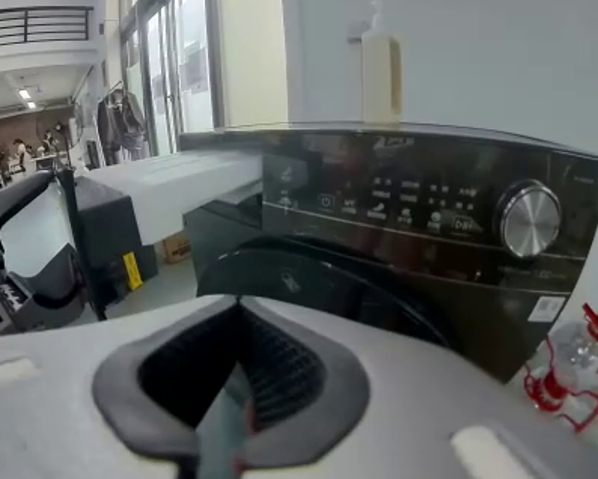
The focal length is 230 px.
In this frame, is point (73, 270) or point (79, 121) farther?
point (79, 121)

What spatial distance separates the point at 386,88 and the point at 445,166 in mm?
369

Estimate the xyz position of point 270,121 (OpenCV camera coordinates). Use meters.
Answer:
(-0.178, -0.837, 1.473)

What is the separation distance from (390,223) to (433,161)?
2.76 inches

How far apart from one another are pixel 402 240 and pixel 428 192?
53 millimetres

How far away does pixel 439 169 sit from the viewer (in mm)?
187

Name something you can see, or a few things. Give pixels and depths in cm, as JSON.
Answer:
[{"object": "control panel", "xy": [436, 199], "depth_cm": 19.9}]

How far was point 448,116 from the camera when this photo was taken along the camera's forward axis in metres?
0.73

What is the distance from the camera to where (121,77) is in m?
2.30

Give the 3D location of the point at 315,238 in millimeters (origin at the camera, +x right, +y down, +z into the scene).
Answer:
(20, -1, 278)

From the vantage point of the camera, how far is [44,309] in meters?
0.10

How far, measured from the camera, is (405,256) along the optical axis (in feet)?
0.77

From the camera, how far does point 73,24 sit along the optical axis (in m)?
1.61

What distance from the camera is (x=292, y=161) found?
24.7 centimetres

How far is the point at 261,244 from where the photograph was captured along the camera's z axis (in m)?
0.31

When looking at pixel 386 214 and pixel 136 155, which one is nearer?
pixel 386 214

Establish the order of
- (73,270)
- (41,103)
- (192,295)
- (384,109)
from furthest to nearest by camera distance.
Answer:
(41,103), (192,295), (384,109), (73,270)

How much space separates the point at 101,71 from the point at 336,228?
4.78 m
